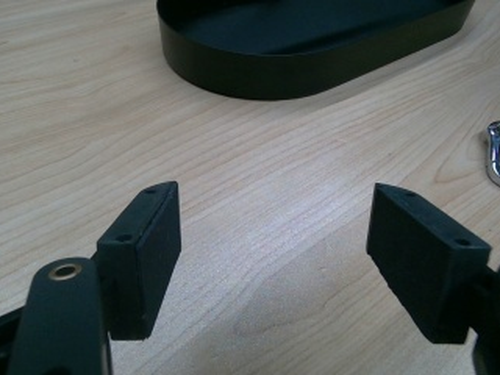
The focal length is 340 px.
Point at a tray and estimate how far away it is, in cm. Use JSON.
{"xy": [277, 66], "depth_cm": 20.1}
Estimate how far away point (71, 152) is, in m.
0.185
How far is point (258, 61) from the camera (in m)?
0.199
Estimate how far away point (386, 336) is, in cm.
12.5
